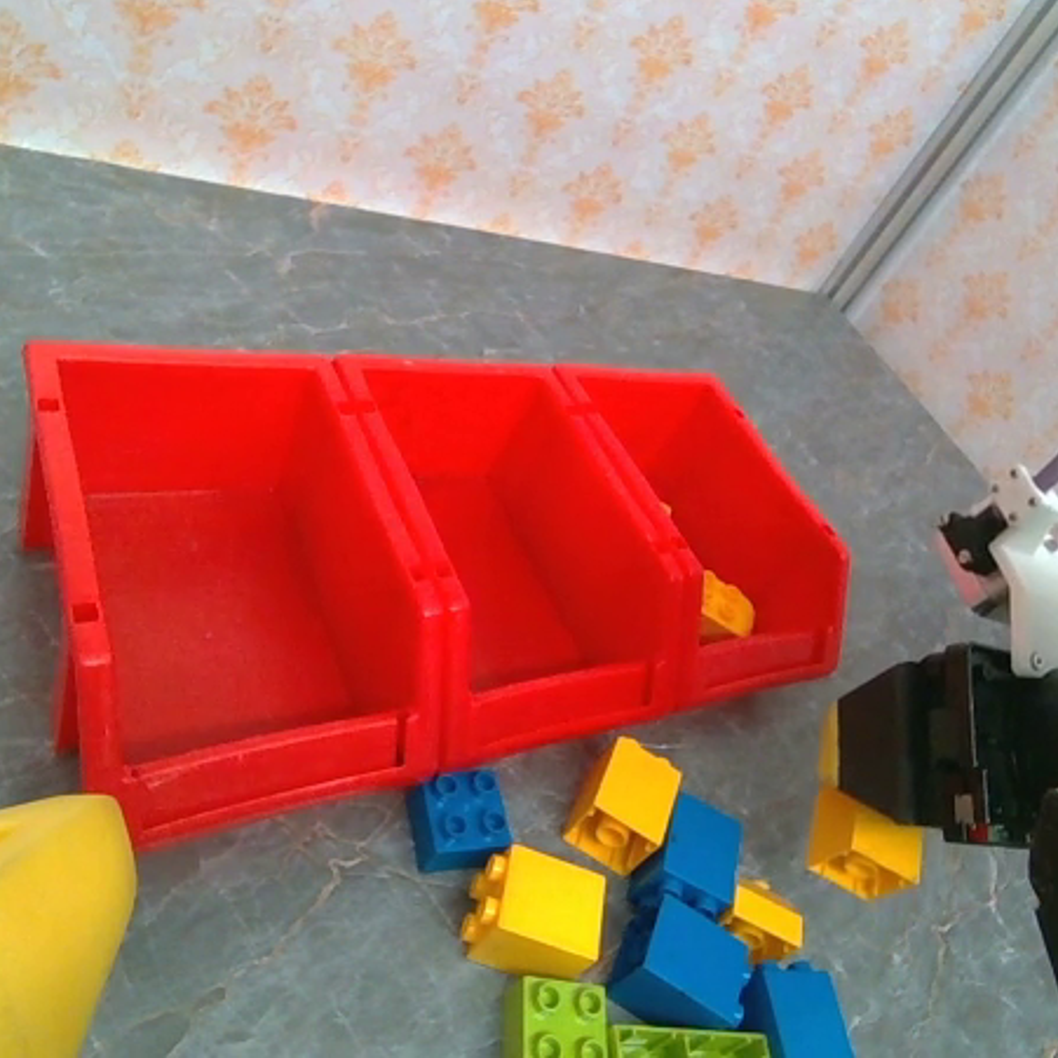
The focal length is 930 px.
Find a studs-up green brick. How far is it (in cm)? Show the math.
Position in the image: (552, 1016)
Opposite edges: (505, 1016), (606, 1016)
Apparent size = 606 - 505 = 101 px
Actual size: about 3.5 cm
Distance = focal length * actual size / apparent size = 930 * 3.5 / 101 = 32.2 cm
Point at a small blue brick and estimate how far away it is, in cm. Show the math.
Position in the image: (458, 812)
Opposite edges: (410, 829), (505, 812)
Apparent size = sqrt((505 - 410)^2 + (829 - 812)^2) = 97 px
Actual size: about 3.6 cm
Distance = focal length * actual size / apparent size = 930 * 3.6 / 97 = 34.5 cm
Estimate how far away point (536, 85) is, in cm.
68.2
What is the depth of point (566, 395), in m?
0.468
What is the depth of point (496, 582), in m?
0.463
